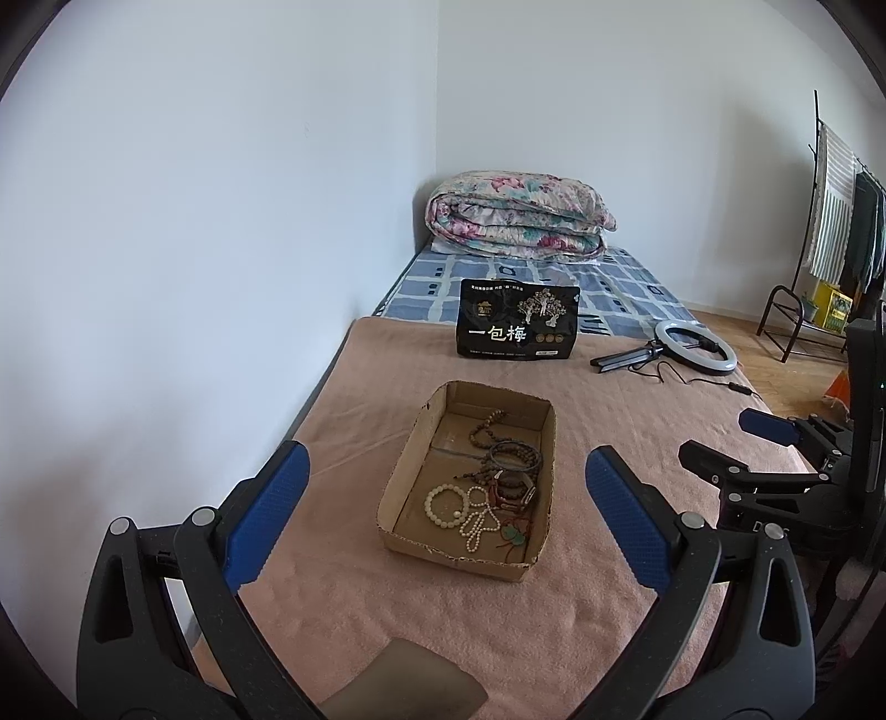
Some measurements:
**Determine the physical width of the black bag. In centimetres, please. Don't use digits.**
Fifteen centimetres.

**Estimate depth: the cardboard box. In centimetres, please. Don't use digits.**
Forty centimetres.

